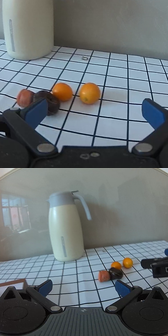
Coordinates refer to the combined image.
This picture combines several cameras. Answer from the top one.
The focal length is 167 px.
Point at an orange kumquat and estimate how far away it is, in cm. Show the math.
Location: (63, 91)
Opposite edges: (54, 85), (71, 98)
Apparent size = √((71 − 54)² + (98 − 85)²) = 21 px
Actual size ≈ 3.5 cm
Depth = focal length × actual size / apparent size = 167 × 3.5 / 21 = 27.8 cm
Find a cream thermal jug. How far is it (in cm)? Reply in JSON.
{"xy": [28, 5], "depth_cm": 33.0}
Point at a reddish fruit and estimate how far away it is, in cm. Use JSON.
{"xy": [25, 97], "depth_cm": 23.8}
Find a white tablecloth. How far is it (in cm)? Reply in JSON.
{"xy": [166, 88], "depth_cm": 32.8}
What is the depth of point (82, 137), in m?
0.213
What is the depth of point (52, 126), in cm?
22.4
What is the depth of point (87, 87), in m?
0.268
